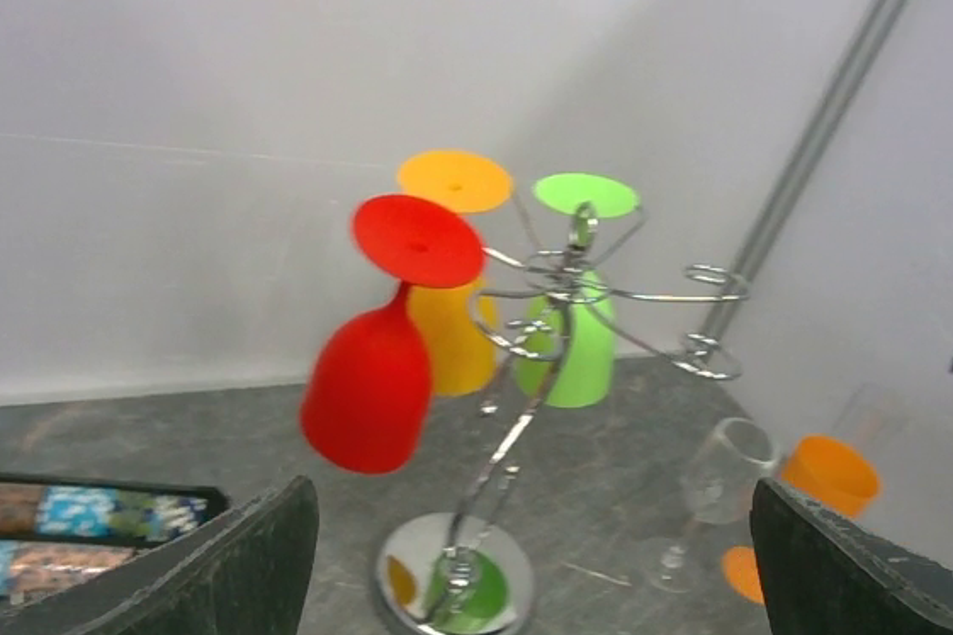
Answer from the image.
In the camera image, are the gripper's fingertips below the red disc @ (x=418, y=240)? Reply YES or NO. YES.
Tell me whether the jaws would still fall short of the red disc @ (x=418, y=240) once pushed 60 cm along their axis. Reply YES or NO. NO
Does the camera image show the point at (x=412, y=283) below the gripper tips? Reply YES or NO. NO.
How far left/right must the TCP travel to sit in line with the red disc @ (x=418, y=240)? Best guess: 2.6 in to the left.
